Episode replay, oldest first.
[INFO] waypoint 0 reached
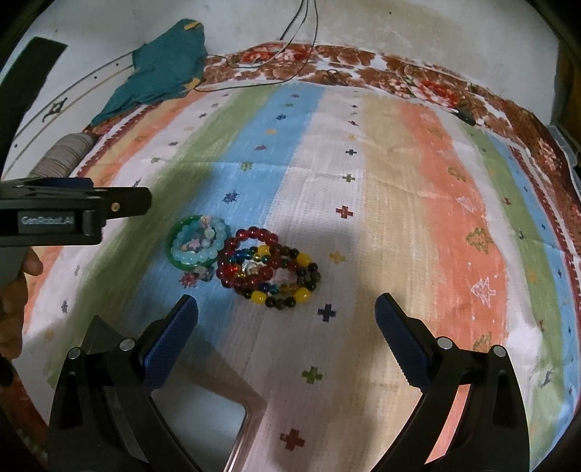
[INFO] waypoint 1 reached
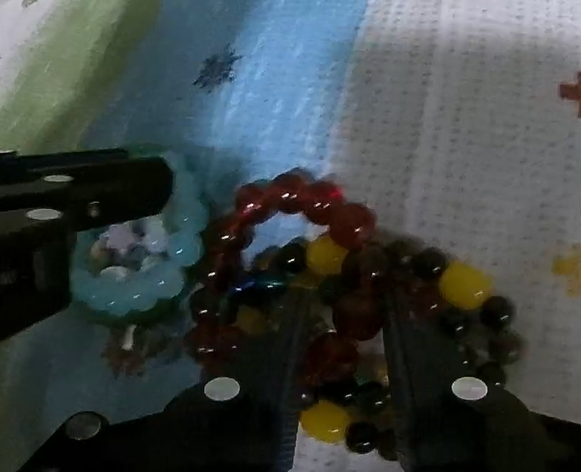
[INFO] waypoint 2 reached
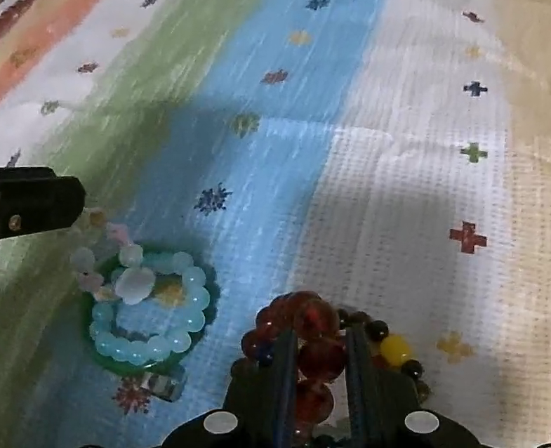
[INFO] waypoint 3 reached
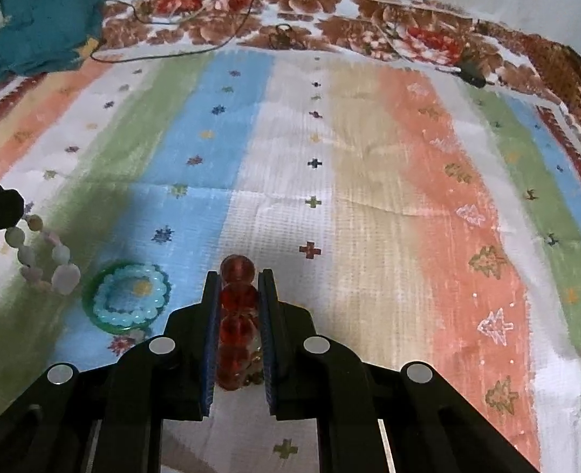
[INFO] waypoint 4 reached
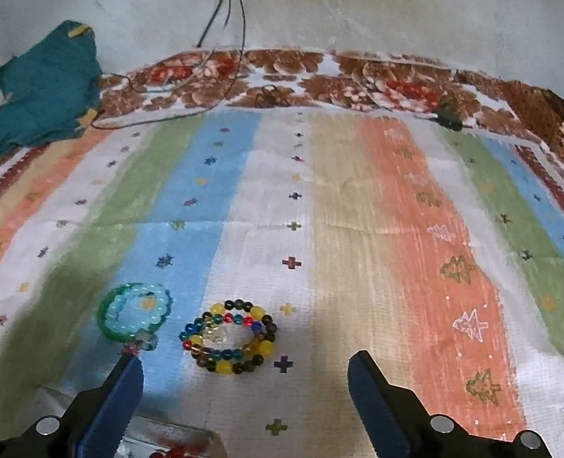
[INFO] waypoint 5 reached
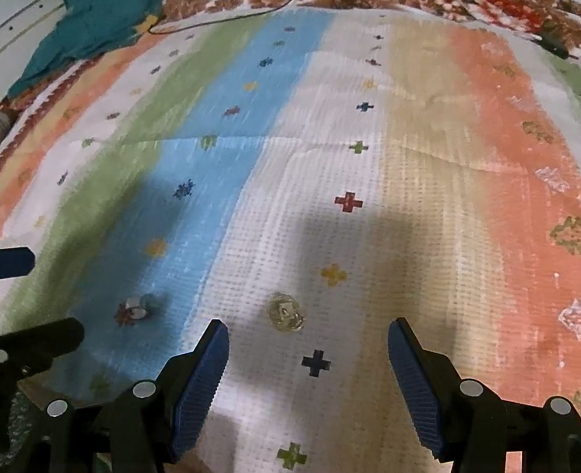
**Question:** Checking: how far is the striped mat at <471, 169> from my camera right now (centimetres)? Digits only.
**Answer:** 23.4

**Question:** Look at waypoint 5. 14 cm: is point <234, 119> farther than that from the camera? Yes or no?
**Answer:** Yes

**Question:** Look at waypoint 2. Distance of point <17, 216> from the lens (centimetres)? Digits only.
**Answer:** 11.4

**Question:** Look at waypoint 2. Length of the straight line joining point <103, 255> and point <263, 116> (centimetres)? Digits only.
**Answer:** 13.4

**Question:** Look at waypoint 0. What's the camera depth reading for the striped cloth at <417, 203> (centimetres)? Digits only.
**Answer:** 25.2

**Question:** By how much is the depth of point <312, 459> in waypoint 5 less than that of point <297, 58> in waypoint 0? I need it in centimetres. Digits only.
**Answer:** 50.0

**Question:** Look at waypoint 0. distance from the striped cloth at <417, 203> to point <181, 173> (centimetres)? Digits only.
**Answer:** 34.5

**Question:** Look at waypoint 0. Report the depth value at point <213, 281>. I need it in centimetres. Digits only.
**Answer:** 21.1

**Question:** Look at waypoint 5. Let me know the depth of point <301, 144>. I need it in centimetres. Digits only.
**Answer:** 27.5

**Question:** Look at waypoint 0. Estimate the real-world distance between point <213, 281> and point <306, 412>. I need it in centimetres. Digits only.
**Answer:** 14.9

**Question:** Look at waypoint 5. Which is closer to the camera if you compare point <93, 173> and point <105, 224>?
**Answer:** point <105, 224>

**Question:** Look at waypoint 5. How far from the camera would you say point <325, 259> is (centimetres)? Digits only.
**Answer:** 21.0

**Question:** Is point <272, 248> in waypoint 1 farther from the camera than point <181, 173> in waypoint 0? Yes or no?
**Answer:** No

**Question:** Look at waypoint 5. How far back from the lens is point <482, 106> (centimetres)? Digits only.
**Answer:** 28.3

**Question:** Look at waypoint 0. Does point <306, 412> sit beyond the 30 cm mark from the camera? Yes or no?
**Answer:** No

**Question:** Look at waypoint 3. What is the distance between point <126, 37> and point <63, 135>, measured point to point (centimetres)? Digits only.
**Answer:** 41.4

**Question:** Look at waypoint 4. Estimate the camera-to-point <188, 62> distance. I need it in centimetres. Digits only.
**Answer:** 92.0

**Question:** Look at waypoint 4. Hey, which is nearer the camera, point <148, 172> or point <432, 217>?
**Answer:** point <432, 217>

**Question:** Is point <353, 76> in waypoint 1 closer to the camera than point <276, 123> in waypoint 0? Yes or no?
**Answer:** Yes

